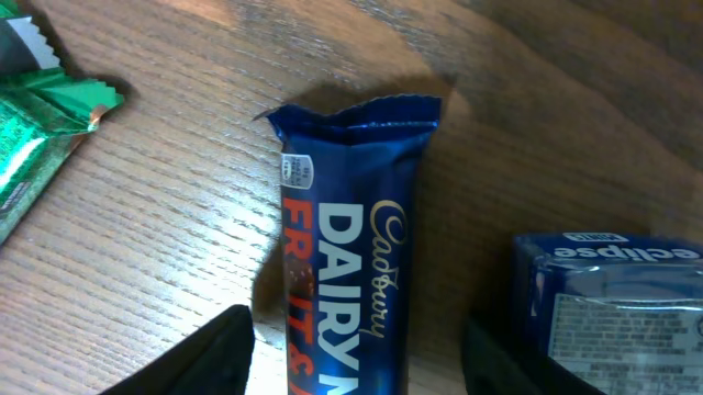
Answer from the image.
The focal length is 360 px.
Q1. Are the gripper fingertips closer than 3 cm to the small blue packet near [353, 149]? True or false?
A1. False

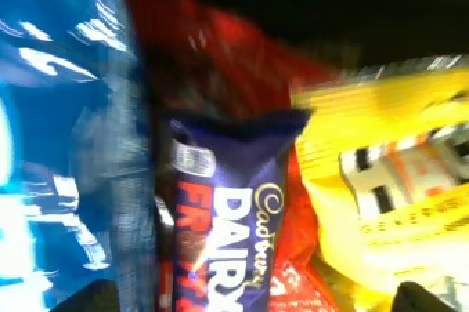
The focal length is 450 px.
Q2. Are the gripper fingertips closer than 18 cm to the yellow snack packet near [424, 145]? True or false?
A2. True

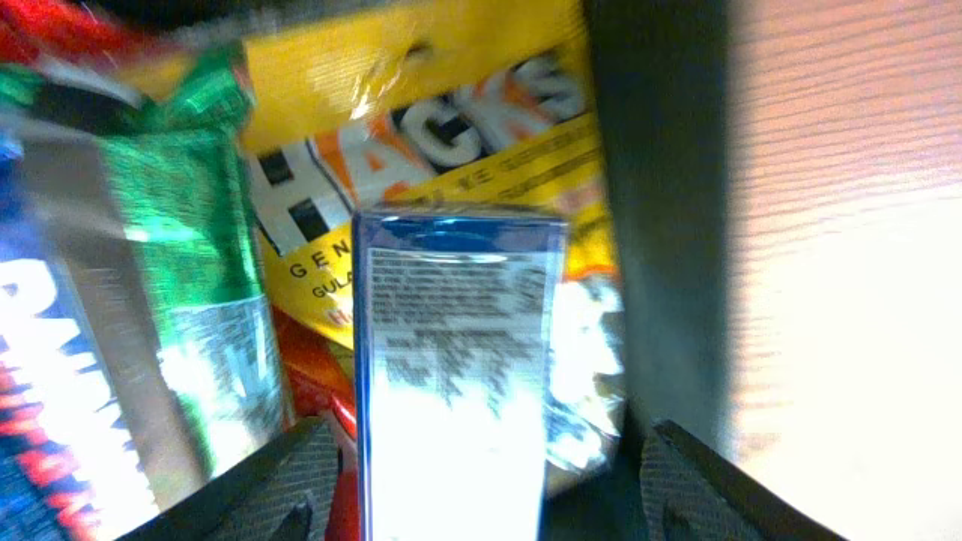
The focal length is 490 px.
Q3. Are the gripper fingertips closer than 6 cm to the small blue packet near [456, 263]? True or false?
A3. True

